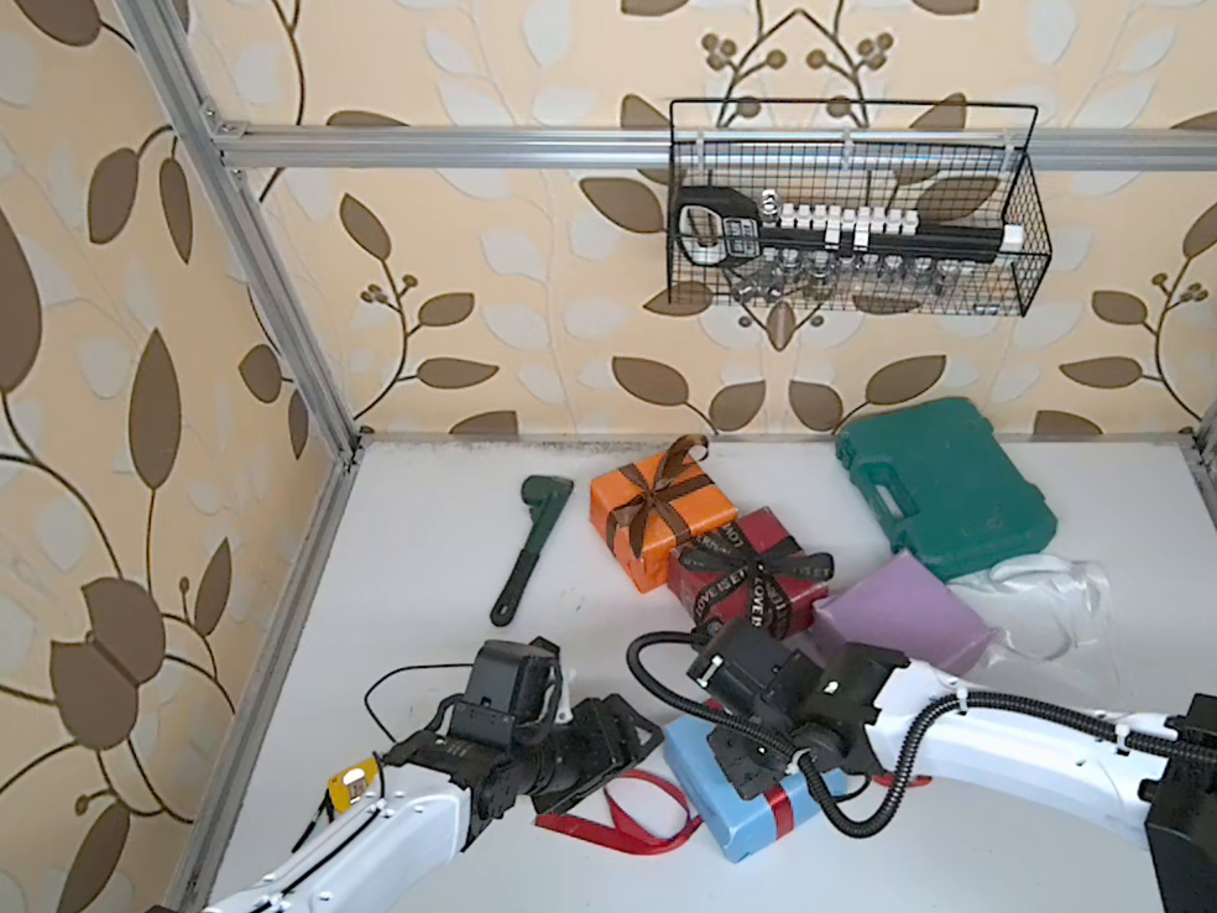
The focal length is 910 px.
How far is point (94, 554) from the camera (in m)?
0.797
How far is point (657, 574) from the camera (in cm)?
104.7
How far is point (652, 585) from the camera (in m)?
1.060
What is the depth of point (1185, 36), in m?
0.861
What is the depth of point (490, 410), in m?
1.227
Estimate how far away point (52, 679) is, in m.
0.745
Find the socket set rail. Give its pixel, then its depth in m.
(714, 225), 0.859 m
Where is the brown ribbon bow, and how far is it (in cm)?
(675, 478), 108.5 cm
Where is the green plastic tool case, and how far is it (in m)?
(936, 478), 1.128 m
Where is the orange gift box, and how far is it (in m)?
(644, 505), 1.034 m
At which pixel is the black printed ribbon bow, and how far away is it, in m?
(708, 553), 0.999 m
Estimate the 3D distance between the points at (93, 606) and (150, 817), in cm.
22.8
